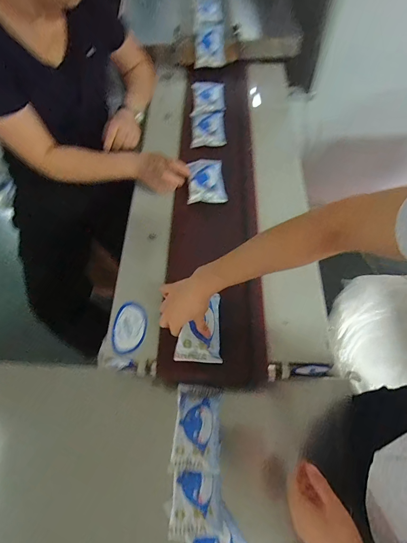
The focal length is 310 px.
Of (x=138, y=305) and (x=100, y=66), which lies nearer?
(x=138, y=305)

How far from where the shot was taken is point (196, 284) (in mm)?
481

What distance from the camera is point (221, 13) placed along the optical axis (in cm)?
106.2

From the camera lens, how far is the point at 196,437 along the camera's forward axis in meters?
0.544

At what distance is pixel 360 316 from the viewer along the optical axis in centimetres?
86.7

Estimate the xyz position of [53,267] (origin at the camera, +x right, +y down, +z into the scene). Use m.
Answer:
(-0.506, -0.013, 1.044)

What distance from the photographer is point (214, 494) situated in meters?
0.501

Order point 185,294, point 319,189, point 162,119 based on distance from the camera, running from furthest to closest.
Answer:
point 319,189, point 162,119, point 185,294

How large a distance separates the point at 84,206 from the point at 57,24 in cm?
45.7

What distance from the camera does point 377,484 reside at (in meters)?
0.367

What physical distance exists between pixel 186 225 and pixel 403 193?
45.6cm

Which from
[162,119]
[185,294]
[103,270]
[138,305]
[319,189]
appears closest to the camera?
[185,294]

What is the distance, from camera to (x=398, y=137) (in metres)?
1.439

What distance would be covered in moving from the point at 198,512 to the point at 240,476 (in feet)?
1.643

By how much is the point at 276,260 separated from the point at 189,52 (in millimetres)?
896

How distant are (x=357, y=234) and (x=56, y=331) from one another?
1.041 metres

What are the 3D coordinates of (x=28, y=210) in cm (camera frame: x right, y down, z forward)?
(-53.6, -18.7, 95.3)

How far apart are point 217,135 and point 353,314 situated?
619 mm

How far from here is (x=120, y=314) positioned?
2.001ft

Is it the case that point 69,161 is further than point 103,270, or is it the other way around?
point 103,270

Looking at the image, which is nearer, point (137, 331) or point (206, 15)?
point (137, 331)

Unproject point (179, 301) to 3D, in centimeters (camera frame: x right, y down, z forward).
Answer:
(-3.8, 4.8, 50.2)

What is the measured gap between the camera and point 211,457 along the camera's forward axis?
0.528 m
